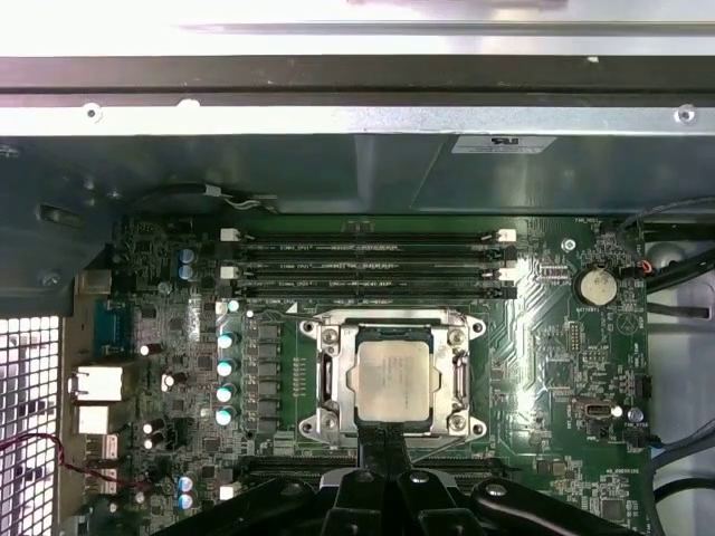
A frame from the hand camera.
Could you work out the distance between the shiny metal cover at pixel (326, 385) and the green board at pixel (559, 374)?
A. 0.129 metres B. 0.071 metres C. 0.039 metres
A
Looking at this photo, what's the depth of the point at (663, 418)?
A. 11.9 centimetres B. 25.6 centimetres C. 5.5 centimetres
B
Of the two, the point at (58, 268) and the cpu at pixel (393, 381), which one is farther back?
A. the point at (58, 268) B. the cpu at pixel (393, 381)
B
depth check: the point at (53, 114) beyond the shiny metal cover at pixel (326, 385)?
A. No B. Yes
A
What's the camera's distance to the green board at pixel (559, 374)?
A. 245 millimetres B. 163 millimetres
A
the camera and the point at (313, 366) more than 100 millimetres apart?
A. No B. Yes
B
